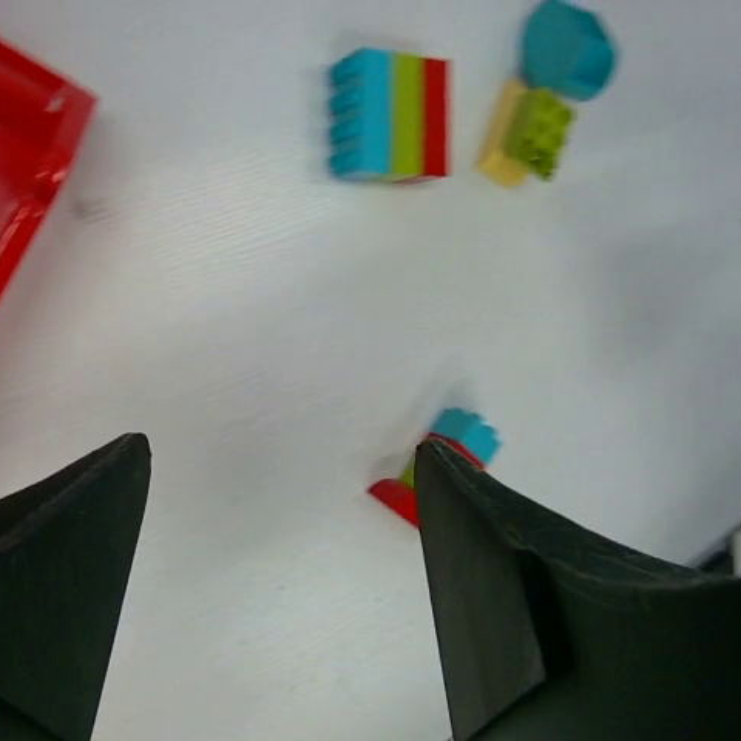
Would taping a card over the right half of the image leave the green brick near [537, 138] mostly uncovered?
No.
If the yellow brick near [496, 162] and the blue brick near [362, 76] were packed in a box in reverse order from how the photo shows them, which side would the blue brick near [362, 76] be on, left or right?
Right.
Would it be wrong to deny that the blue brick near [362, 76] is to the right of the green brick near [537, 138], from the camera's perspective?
No.
